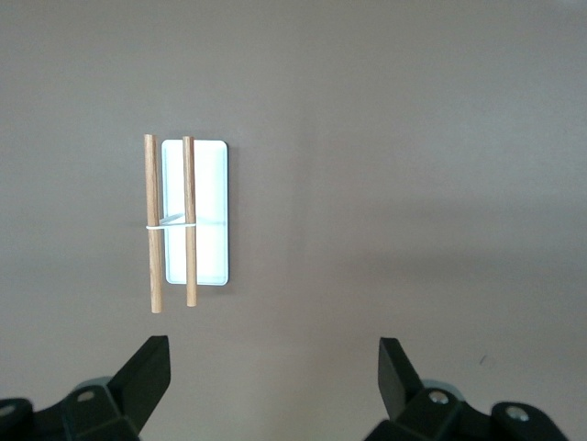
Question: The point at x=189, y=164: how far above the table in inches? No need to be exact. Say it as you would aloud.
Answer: Four inches

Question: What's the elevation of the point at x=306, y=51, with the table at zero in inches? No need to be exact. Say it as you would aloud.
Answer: Zero inches

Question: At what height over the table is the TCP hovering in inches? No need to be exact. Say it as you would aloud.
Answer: Seventeen inches

